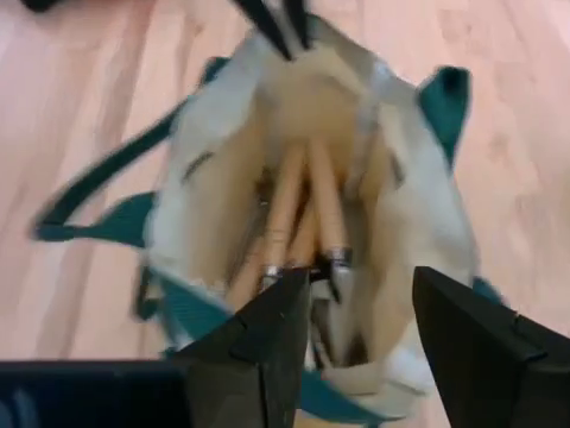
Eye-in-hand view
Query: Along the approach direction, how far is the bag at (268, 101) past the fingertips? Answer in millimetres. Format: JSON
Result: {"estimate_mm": 154}
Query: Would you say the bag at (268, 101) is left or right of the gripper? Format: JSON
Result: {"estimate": "left"}
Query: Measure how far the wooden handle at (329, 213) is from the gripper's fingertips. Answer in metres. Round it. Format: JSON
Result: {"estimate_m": 0.15}
